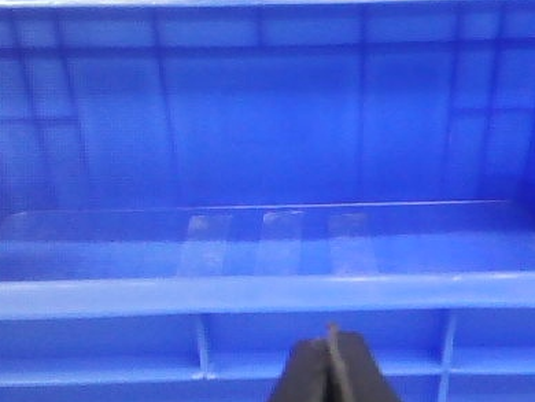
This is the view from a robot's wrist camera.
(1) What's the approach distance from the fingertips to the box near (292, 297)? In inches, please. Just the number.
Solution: 2.4
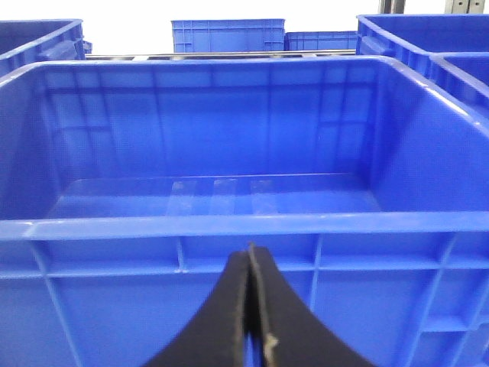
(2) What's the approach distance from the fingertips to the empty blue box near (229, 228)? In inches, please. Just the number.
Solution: 2.3
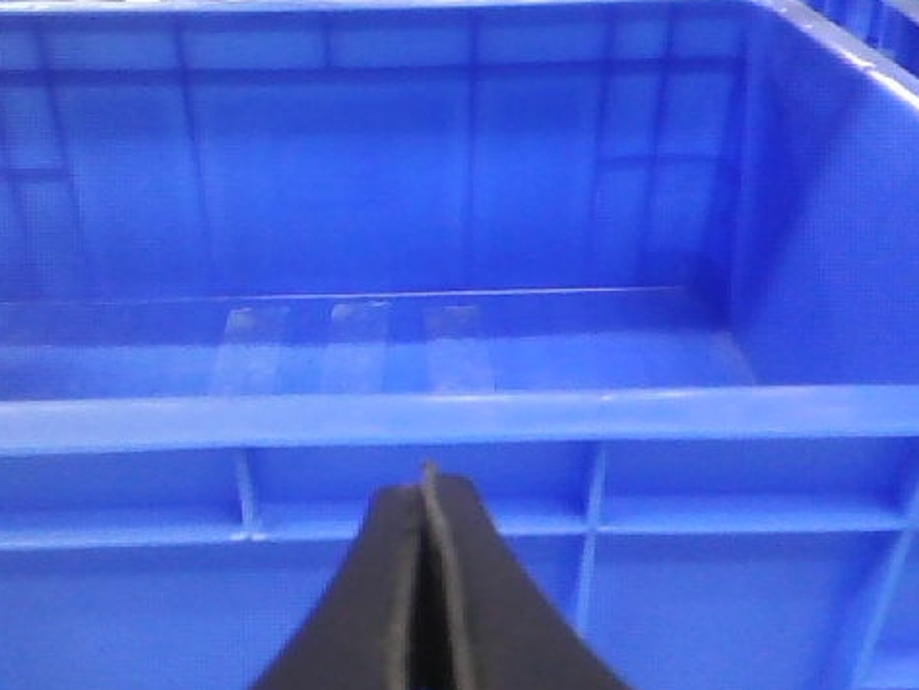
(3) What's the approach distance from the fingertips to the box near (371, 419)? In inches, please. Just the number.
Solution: 2.4
